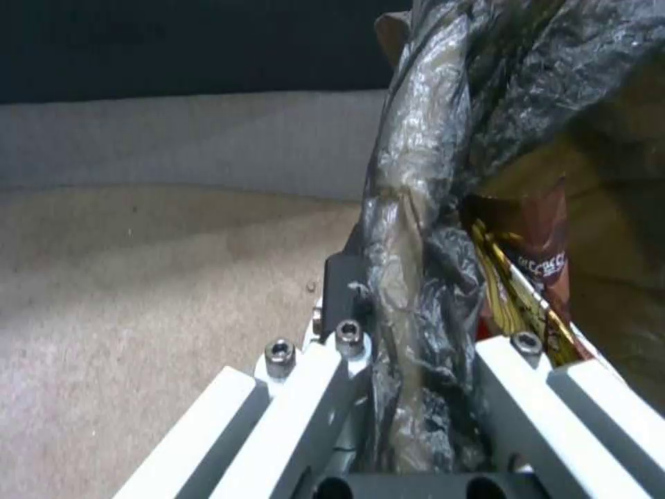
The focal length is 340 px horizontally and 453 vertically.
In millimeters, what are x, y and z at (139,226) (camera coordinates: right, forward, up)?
(-314, 543, 35)

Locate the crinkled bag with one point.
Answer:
[423,229]

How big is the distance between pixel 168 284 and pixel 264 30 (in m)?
0.29

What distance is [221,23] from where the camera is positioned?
0.40 metres

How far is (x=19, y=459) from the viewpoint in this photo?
0.36 m

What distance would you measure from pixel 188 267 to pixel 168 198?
0.14 metres

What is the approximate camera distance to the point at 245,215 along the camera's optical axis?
0.57 meters

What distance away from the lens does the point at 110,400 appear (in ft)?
1.29

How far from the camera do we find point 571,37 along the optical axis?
134 mm

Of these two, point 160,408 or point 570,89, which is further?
point 160,408

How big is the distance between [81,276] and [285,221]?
0.31m

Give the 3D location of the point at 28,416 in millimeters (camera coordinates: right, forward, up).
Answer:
(-348, 379, -138)

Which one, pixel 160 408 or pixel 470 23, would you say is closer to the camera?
pixel 470 23

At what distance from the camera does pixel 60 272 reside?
19.11 inches

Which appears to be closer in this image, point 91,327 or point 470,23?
point 470,23

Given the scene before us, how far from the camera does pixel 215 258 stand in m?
0.52

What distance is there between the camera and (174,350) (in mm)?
431

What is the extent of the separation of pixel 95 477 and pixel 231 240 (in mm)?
285
